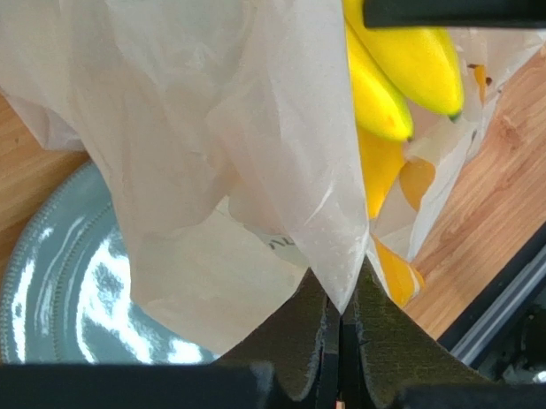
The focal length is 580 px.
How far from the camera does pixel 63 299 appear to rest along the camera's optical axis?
0.339 metres

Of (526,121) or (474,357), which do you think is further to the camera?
(526,121)

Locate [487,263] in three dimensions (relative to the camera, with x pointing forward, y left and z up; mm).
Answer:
(551, -213, -59)

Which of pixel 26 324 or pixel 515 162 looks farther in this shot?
pixel 515 162

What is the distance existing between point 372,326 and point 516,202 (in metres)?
0.538

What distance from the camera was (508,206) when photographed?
1.863 ft

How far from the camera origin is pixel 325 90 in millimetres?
108

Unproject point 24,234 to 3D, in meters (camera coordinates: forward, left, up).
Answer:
(0.323, 0.130, -0.016)

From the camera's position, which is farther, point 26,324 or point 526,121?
point 526,121

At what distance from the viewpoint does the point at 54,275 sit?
1.098 ft

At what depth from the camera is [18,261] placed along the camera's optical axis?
321 millimetres

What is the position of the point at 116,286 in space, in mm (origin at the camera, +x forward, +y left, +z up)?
(358, 92, -49)

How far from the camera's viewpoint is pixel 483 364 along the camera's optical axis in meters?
0.538

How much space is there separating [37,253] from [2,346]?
0.168 feet

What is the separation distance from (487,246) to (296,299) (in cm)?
49.0

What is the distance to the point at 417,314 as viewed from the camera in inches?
19.67

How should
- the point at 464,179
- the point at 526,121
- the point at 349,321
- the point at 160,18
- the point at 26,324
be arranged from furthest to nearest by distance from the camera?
the point at 526,121 → the point at 464,179 → the point at 26,324 → the point at 160,18 → the point at 349,321

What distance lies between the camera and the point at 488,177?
1.811 ft

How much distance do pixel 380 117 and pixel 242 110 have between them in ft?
0.439

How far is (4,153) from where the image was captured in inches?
13.06

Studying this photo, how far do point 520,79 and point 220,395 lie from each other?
622 mm

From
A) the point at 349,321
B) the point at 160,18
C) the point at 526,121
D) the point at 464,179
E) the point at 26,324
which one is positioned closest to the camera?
the point at 349,321
